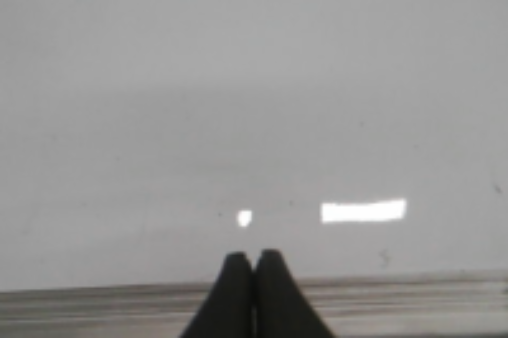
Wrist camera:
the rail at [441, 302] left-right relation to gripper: Right
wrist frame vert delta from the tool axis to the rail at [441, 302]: 0.030 meters down
